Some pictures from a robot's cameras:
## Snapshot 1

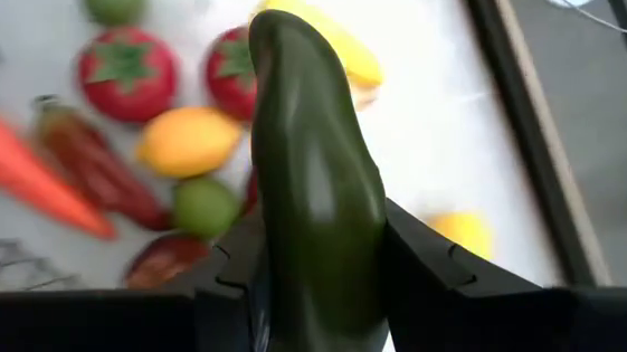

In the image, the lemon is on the right.
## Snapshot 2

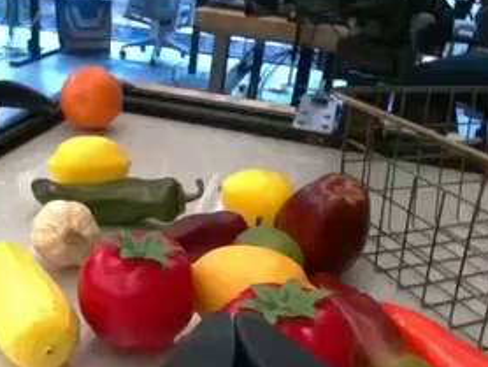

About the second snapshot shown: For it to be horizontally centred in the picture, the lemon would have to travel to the right.
